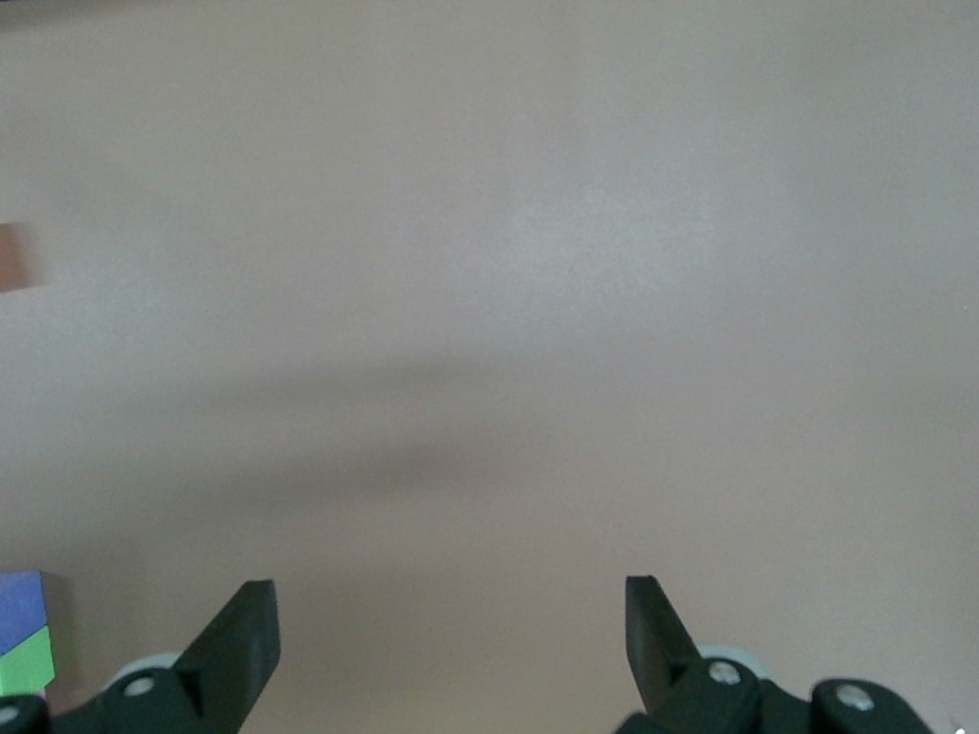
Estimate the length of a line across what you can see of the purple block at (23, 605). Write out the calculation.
Physical size ~ 6.5 cm
Opposite edges: (23, 572), (23, 639)
Size in the image = 639 - 572 = 67 px
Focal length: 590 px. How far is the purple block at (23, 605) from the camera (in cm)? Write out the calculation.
Depth = focal length * physical size / size in the image = 590 * 6.5 / 67 = 57.2 cm
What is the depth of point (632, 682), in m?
0.630
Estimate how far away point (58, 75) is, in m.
0.565
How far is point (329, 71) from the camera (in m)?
0.562
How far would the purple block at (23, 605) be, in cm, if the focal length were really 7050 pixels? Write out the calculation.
Depth = focal length * physical size / size in the image = 7050 * 6.5 / 67 = 684.0 cm
